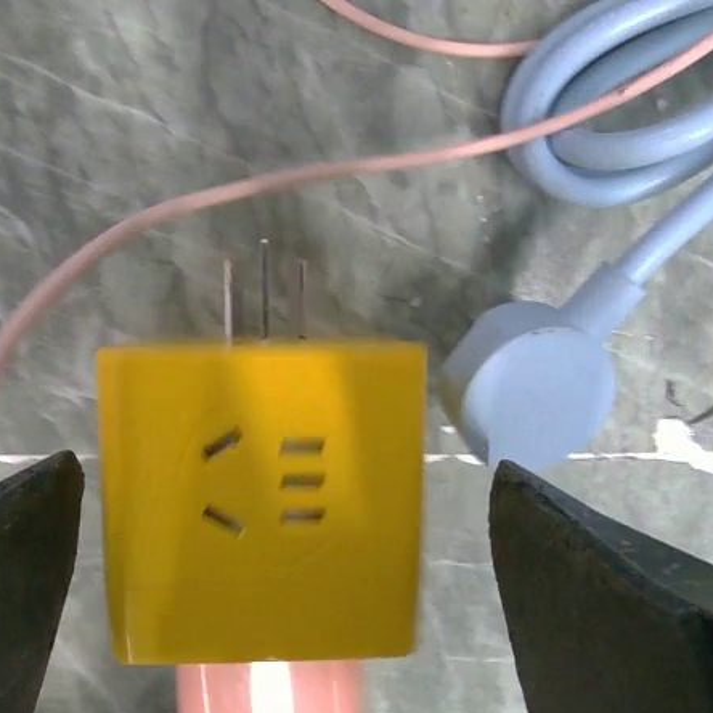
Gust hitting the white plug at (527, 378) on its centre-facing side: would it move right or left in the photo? right
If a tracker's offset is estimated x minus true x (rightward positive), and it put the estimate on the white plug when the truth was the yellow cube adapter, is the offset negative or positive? positive
